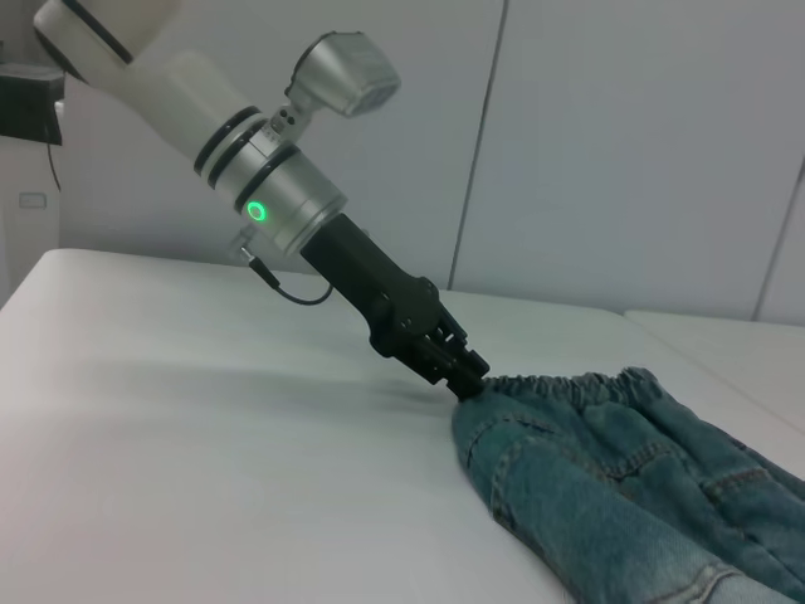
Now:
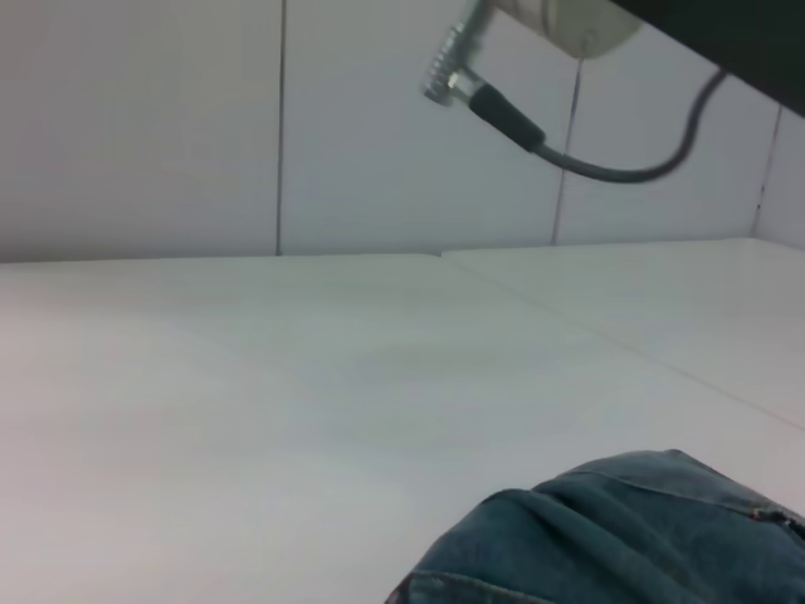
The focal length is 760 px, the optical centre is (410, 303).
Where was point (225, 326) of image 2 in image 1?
[387, 359]
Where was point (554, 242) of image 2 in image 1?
[754, 317]
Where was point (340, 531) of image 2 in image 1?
out of view
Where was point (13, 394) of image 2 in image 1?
[169, 400]
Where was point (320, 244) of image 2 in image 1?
[493, 284]
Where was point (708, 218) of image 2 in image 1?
out of view
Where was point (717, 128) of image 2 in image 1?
out of view
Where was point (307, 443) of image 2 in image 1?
[458, 516]
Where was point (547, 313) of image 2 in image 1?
[747, 403]
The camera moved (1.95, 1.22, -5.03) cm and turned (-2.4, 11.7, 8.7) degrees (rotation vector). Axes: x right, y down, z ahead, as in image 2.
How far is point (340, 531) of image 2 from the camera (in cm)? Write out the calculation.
Match in image 1: out of view, so can't triangulate
Depth by eye ≈ 36.3 cm
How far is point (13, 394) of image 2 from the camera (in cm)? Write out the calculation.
Match in image 1: (169, 400)
Lens distortion: small
With the camera's turn undone = (169, 400) rotated by (2.4, -11.7, -8.7) degrees = (4, 426)
Disparity in y = 426 − 394 = 32 px
Pixels from centre = 426 − 303 = 123 px
Depth = (focal length × move down − pixels from centre × move ahead) ÷ disparity = (760 × 1.22 − 123 × (-5.03)) ÷ 32 = (927.2 − (-618.69)) ÷ 32 = 1545.89 ÷ 32 = 48.3 cm
